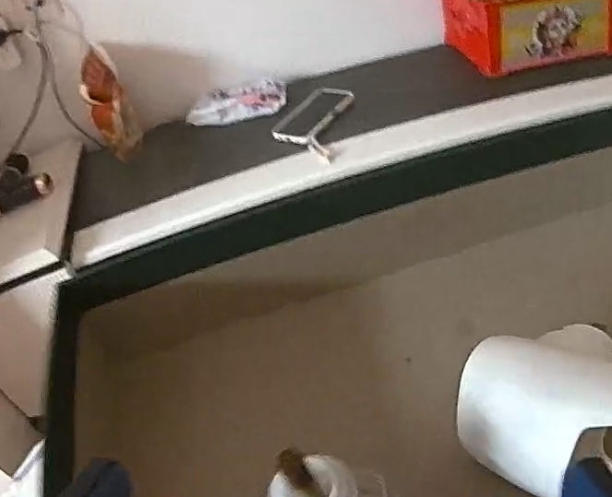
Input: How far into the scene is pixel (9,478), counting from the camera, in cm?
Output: 92.4
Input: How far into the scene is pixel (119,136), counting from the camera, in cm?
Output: 102.9
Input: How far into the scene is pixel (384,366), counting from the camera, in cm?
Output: 22.0
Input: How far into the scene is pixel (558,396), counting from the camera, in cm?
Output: 14.1
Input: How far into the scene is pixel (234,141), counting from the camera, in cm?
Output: 100.4
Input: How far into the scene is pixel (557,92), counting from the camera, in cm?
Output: 92.6
